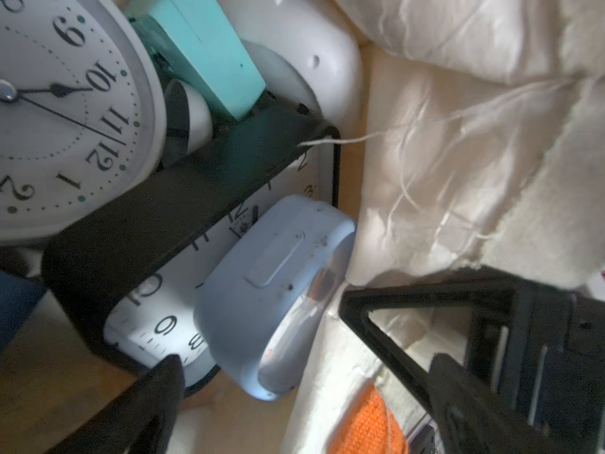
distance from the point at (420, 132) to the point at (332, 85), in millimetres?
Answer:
roughly 63 mm
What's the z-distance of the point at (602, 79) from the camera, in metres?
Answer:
roughly 0.066 m
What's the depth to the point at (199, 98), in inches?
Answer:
roughly 5.6 in
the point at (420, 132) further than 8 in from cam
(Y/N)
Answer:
N
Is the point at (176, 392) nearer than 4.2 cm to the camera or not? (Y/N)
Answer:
N
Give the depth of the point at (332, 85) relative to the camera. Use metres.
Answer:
roughly 0.151 m
